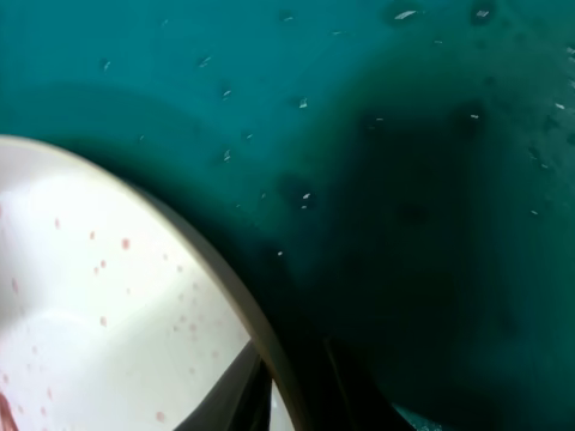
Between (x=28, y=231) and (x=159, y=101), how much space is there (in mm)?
63

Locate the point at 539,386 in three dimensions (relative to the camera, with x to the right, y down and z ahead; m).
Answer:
(0.054, 0.037, 0.081)

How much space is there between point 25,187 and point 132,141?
0.04 metres

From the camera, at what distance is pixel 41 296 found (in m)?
0.13

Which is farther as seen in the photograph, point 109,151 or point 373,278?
point 109,151

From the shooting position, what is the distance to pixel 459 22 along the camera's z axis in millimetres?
78

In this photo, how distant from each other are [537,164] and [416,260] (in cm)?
3.1

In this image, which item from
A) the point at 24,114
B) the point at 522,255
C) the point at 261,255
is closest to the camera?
the point at 522,255

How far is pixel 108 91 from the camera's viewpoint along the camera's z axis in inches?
4.36

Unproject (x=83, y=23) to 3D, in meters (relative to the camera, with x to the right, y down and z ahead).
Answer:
(-0.058, -0.055, 0.111)

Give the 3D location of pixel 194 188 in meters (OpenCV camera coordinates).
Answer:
(-0.025, -0.007, 0.105)

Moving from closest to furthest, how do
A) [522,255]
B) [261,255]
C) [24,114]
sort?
[522,255] → [261,255] → [24,114]

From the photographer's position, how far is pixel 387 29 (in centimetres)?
8.3

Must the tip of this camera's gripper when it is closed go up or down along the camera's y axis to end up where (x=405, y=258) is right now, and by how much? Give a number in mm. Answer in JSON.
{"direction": "up", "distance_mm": 25}

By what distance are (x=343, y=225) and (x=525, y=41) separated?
52 millimetres

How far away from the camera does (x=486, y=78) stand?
77 millimetres

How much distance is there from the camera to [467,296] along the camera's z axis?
0.276 ft

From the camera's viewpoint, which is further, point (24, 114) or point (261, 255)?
point (24, 114)

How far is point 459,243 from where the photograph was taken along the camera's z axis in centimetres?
8.3

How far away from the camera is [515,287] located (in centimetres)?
8.0

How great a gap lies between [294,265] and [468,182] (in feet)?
0.15

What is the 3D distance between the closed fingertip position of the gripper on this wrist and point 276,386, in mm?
8

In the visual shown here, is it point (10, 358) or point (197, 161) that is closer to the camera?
point (197, 161)

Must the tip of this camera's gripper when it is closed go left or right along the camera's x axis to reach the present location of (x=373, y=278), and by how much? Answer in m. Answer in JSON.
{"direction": "right", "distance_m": 0.019}

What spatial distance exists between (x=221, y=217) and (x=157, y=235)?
19 millimetres

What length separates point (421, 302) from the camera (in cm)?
8.8

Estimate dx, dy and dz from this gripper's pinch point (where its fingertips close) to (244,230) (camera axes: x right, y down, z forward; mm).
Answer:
(-13, -31, 6)
